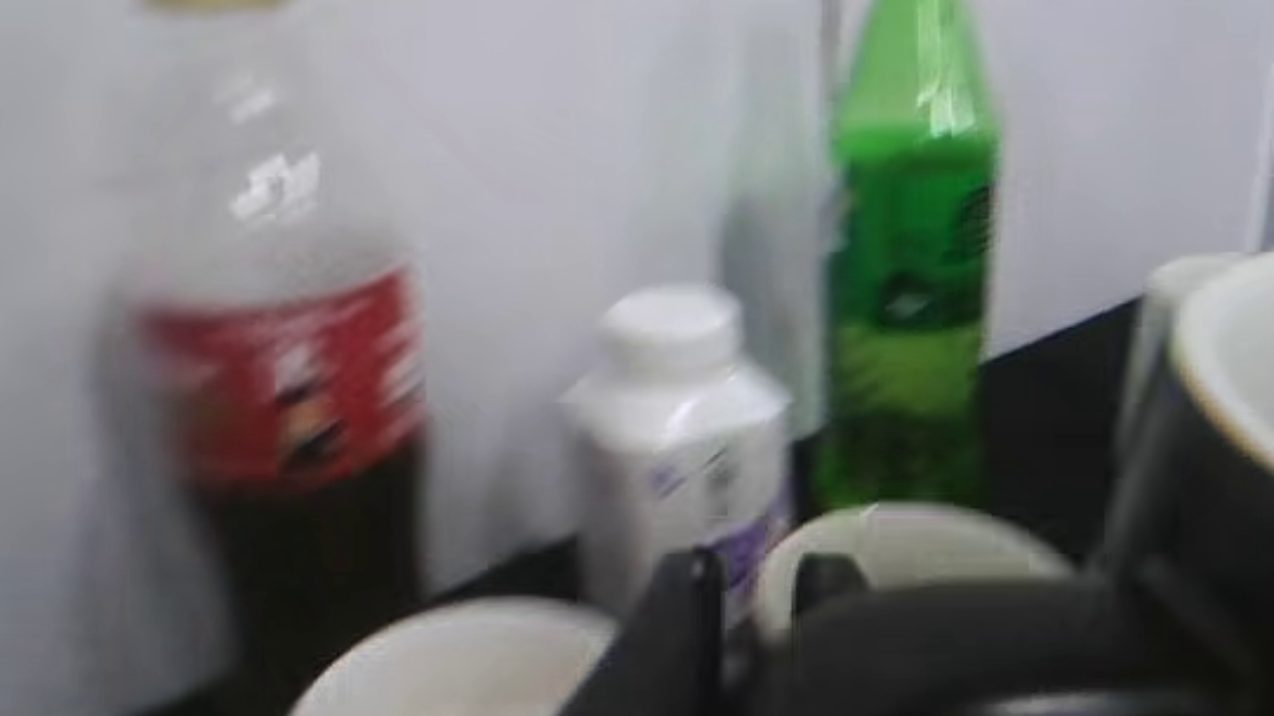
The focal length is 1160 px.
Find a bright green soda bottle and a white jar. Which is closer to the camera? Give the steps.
Bright green soda bottle: pixel (910, 201), depth ≈ 38.4 cm
White jar: pixel (679, 443), depth ≈ 33.1 cm
Depths: 33.1 < 38.4
Closer: white jar
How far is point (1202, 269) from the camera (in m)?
0.500
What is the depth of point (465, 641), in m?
0.266
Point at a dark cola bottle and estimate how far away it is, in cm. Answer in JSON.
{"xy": [279, 321], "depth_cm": 25.9}
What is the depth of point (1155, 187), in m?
0.696
